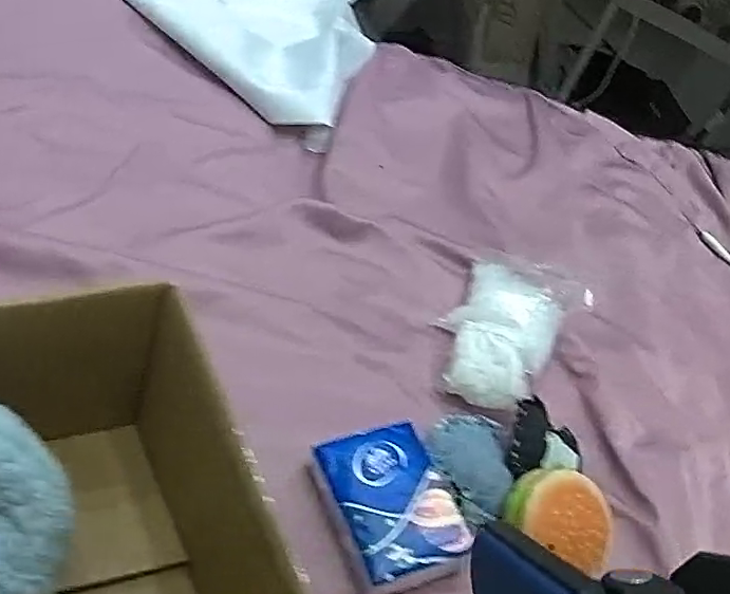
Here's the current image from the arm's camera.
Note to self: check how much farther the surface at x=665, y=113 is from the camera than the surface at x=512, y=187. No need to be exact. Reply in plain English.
Just about 644 mm.

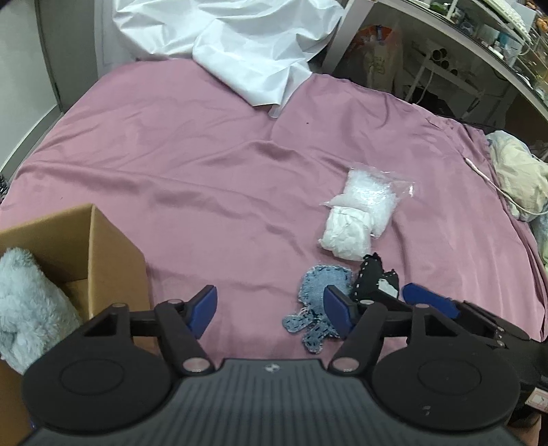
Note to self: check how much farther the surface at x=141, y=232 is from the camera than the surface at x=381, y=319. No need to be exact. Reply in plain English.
Just about 140 mm.

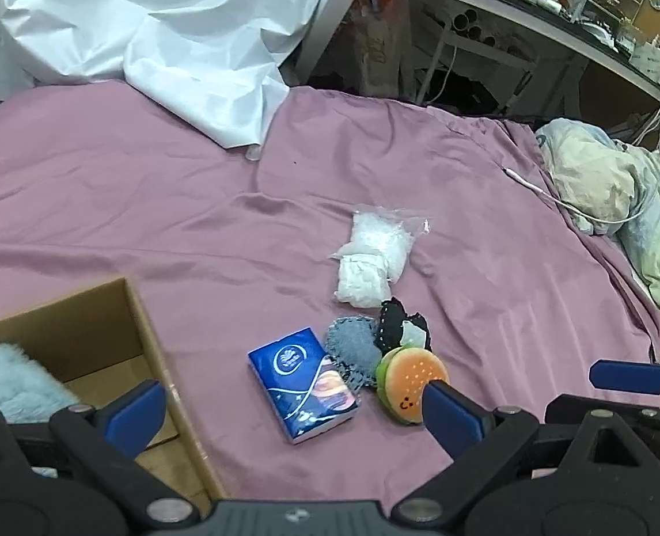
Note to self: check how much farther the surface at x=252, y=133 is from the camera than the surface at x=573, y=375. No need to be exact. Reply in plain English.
Just about 96 mm.

